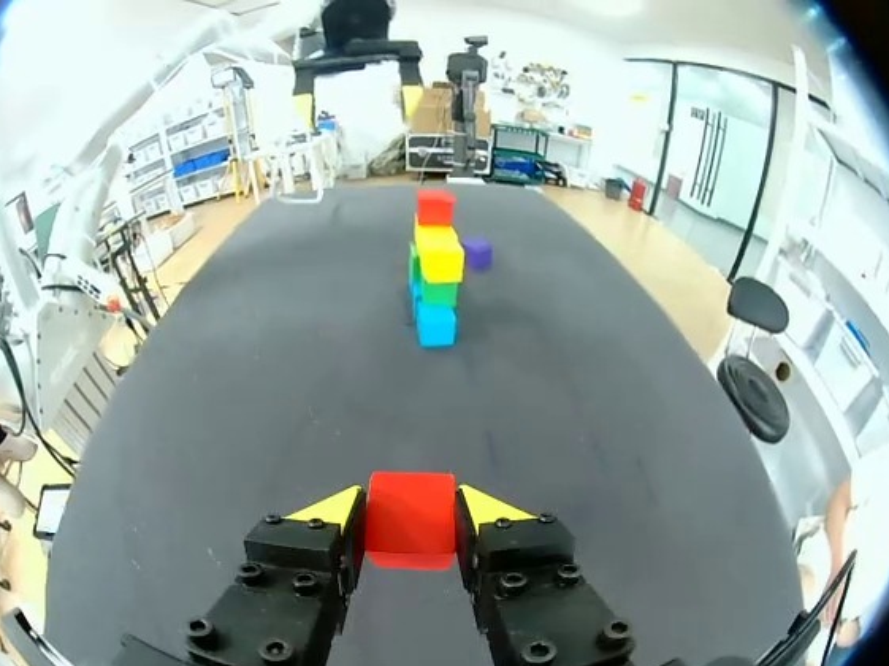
What gripper opening do I need for the blue cube at column 434, row 321, in cm? Answer in JSON. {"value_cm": 3}
Test: the yellow cube at column 438, row 246 width greater than 7 centimeters? Answer in JSON. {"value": false}
From where this photo was taken, how far away is the yellow cube at column 438, row 246, in cm? Answer in JSON. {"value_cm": 26}
If you measured from the camera, would the blue cube at column 434, row 321 or the purple cube at column 477, row 249 be closer? Answer in JSON. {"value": "blue cube"}
Kindly provide the distance between the blue cube at column 434, row 321 and the yellow cube at column 438, row 246. Give it in cm. Answer in JSON. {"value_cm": 7}
